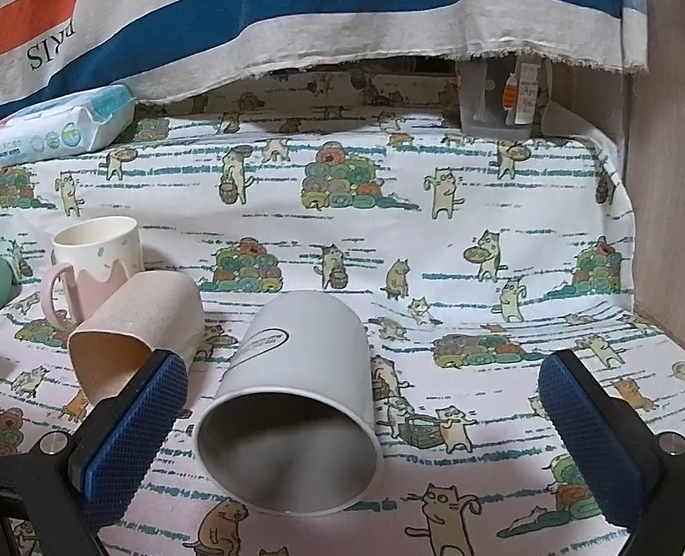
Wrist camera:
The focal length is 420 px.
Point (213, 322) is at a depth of 0.372 m.
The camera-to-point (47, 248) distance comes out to 0.411 m.
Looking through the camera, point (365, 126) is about 0.433 m away.
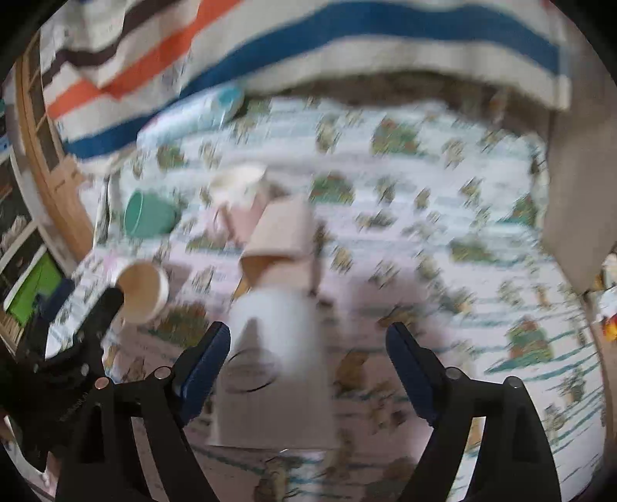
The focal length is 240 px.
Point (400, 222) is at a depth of 0.332 m.
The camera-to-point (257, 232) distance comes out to 0.238 m.
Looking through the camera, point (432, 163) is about 0.310 m away.
